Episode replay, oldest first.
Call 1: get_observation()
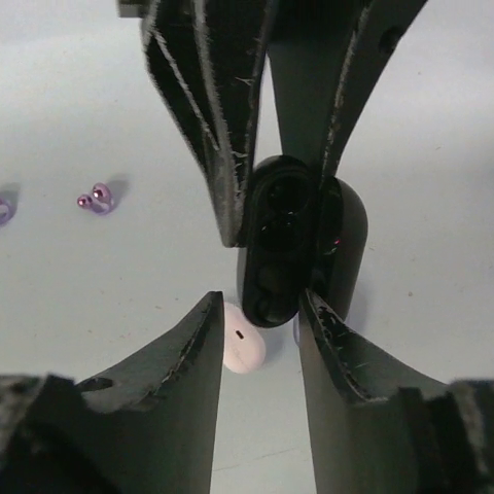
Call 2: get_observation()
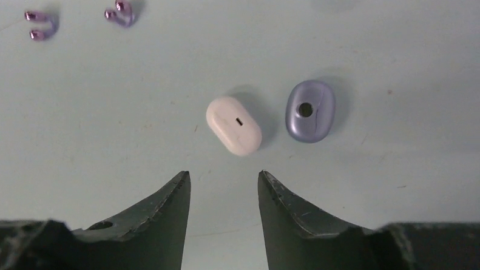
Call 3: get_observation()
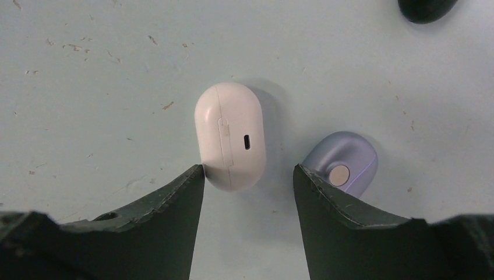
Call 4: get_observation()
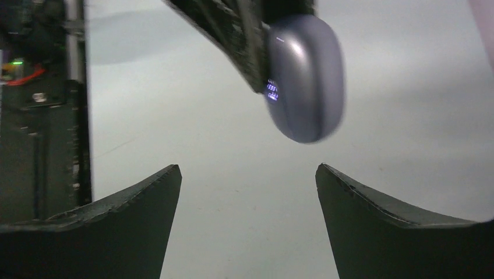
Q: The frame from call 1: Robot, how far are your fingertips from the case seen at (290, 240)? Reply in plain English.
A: Around 2.3 centimeters, I'd say.
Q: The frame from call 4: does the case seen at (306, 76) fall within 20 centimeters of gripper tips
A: Yes
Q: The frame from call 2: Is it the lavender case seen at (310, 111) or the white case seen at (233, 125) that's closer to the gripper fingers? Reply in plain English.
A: The white case is the closer one.
